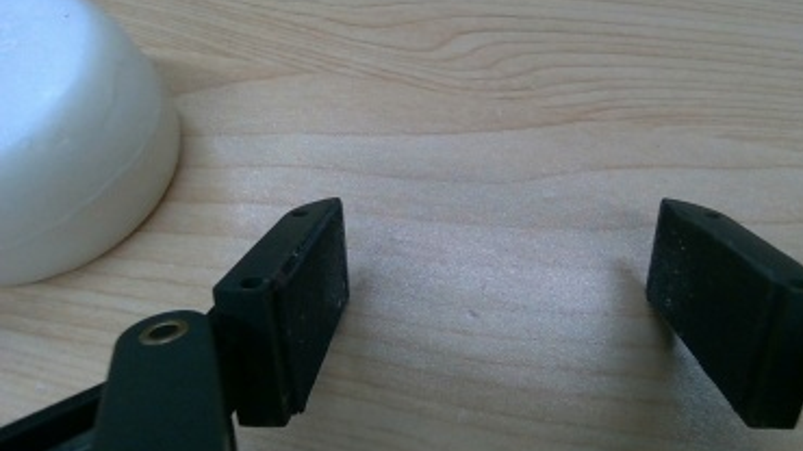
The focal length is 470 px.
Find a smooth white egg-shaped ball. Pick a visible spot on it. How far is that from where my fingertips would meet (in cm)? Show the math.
Where the fingertips would meet: pixel (496, 241), depth ≈ 11.2 cm
Smooth white egg-shaped ball: pixel (87, 113), depth ≈ 8.9 cm
Forward = object depth − fingertip depth = 8.9 − 11.2 = -2.3 cm
Right of the fingertips ≈ -8.0 cm
Down from the fingertips ≈ -2.6 cm
Total distance = √(forward² + right² + down²) = √((-2.3)² + (-8.0)² + (-2.6)²) = 8.7 cm
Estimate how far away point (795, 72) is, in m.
0.138
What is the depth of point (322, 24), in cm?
14.6
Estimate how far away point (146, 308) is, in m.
0.103
